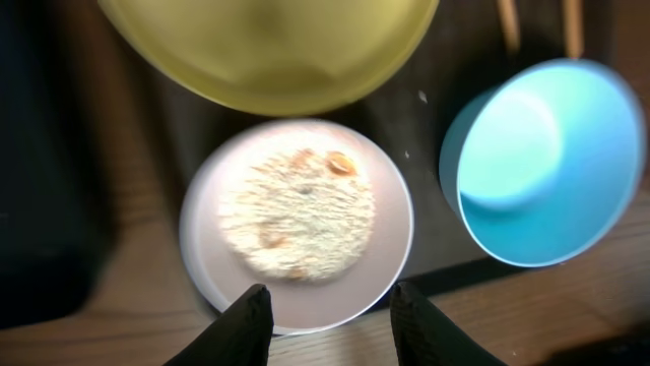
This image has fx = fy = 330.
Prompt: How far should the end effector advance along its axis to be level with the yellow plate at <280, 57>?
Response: 5.4 in.

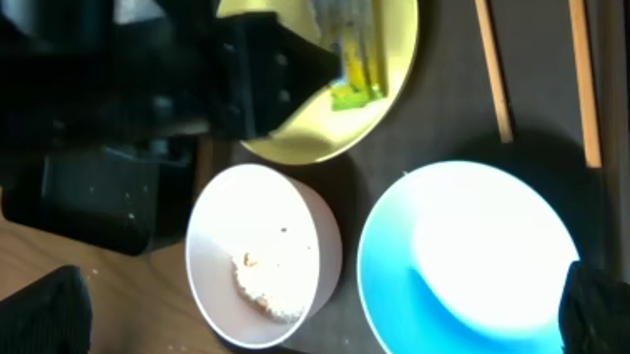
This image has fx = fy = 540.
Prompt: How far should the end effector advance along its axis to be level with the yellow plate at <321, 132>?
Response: 10.9 in.

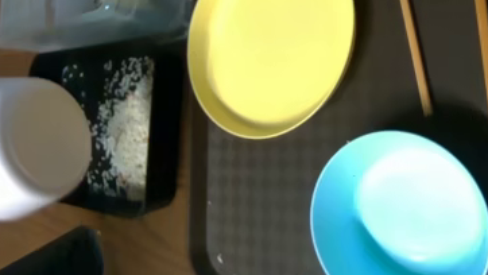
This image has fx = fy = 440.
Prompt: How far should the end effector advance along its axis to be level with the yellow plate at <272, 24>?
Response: 12.7 in.

